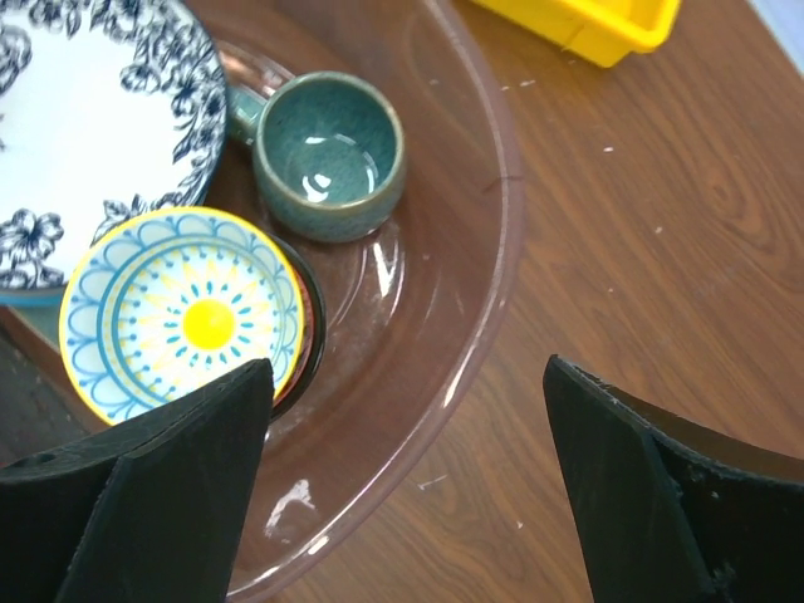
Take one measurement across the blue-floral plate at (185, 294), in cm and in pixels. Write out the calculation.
Actual size ≈ 12.0 cm
Opposite edges: (59, 332), (297, 286)
Size in pixels = √((297 − 59)² + (332 − 286)²) = 242 px
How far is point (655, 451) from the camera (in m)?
0.083
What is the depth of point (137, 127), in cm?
31.1
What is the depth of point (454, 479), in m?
0.398
